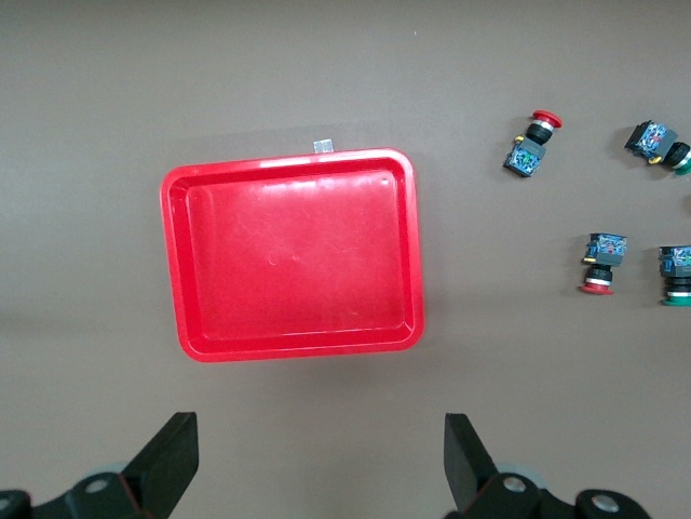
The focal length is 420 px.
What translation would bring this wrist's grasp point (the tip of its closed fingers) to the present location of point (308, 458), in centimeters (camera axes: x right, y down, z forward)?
(-4.9, 22.1, 44.3)

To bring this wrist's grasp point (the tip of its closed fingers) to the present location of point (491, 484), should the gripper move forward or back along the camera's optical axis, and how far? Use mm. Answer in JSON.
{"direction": "back", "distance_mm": 58}

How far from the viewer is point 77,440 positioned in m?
0.620

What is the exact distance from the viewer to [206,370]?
1.962 ft

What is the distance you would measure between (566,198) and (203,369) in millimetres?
552

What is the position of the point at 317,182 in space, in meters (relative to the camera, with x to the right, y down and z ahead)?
(-0.041, -0.109, 0.559)

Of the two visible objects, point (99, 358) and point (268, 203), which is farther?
point (99, 358)

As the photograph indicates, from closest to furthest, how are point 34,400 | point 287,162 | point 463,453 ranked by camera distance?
point 463,453 < point 287,162 < point 34,400

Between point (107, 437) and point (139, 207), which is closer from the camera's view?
point (139, 207)

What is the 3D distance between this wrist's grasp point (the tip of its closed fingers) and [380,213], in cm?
42.0

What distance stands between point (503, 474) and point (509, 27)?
57.2 cm

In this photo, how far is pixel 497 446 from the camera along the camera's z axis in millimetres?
592

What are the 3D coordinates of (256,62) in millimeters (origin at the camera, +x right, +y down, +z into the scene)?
(-121, -265, 546)

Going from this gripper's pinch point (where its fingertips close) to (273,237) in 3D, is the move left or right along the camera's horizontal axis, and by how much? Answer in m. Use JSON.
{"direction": "left", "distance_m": 0.092}

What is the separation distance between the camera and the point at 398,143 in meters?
0.550

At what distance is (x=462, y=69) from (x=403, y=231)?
0.222 m

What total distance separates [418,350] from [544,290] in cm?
19.0

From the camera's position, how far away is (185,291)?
0.563 m

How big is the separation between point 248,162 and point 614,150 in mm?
476

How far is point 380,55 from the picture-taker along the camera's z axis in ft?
1.766

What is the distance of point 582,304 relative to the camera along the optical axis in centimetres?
56.5

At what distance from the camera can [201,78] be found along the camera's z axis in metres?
0.551

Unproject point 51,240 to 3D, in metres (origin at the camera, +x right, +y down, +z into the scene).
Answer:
(-0.420, -0.033, 0.586)

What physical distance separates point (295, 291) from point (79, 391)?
0.358 metres

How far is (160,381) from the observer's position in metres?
0.603

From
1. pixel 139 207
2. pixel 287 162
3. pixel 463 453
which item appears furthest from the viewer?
pixel 139 207

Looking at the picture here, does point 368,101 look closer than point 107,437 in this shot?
Yes
